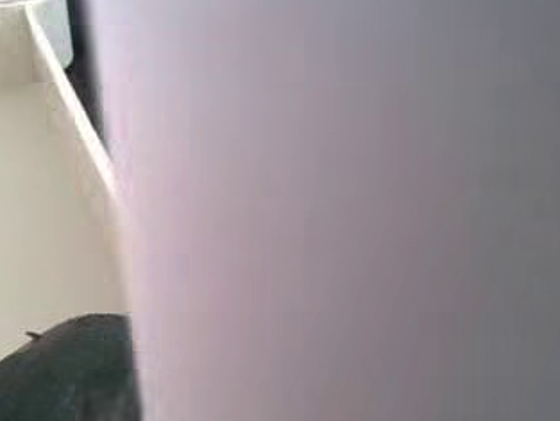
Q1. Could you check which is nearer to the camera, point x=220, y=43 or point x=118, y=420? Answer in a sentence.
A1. Between point x=220, y=43 and point x=118, y=420, the one closer to the camera is point x=220, y=43.

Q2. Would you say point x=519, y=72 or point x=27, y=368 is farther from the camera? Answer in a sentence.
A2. Seen from the camera, of point x=519, y=72 and point x=27, y=368 the further one is point x=27, y=368.

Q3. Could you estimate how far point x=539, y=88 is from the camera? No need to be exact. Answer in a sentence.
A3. The z-distance from the camera to point x=539, y=88 is 4 cm.

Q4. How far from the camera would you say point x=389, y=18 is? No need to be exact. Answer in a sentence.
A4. From the viewpoint of this photo, point x=389, y=18 is 4 cm away.

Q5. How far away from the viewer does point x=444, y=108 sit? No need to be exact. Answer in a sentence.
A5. Point x=444, y=108 lies at roughly 4 cm from the camera.

